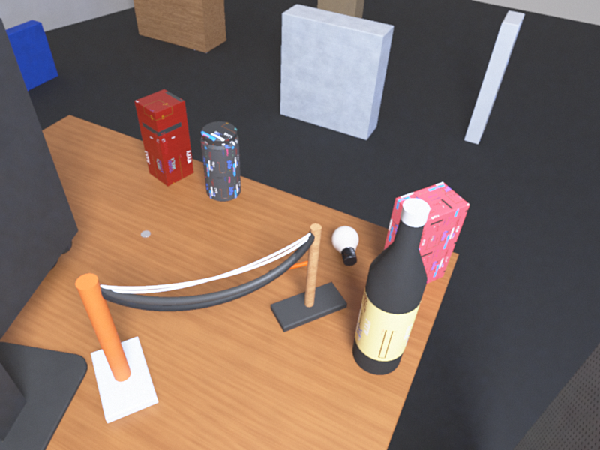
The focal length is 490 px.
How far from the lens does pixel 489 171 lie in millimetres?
2580

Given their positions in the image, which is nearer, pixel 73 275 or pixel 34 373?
pixel 34 373

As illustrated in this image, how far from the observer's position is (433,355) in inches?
68.35

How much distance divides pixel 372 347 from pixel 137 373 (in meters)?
0.34

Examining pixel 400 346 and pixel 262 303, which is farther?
pixel 262 303

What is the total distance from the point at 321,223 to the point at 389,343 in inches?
13.81

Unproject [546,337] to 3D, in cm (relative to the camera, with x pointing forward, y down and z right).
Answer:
(181.7, 41.8, 91.9)

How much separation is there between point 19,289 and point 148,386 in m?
0.22

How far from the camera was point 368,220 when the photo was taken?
88.55 inches

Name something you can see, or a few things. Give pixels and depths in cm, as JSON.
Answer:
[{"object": "bulb", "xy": [346, 244], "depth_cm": 88.0}, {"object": "box", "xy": [165, 136], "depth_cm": 96.4}, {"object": "bottle", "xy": [392, 295], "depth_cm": 60.8}, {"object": "jar", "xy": [221, 160], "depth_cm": 93.3}]

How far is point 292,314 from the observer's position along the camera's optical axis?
78.9 centimetres

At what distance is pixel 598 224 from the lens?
7.555 feet

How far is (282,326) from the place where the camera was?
0.78m

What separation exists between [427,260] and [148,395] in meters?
0.48

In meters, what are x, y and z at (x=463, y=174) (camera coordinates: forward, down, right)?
(2.550, -0.265, 0.858)

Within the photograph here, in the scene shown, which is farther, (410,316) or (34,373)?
(34,373)

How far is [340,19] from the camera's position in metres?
2.48

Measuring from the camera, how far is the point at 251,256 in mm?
899
